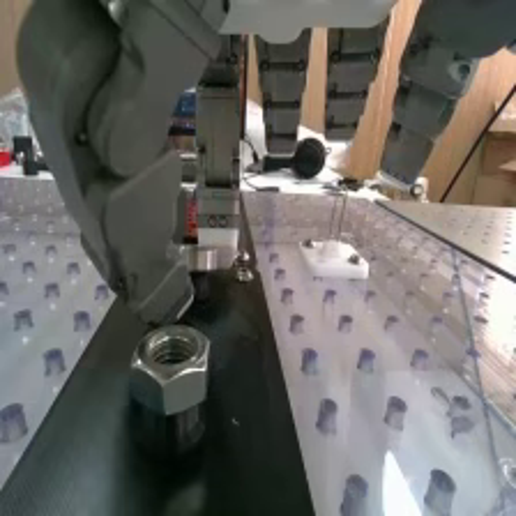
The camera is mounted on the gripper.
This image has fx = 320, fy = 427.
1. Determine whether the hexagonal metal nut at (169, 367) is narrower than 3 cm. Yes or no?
yes
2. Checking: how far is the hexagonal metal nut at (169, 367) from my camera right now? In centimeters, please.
7.3 cm
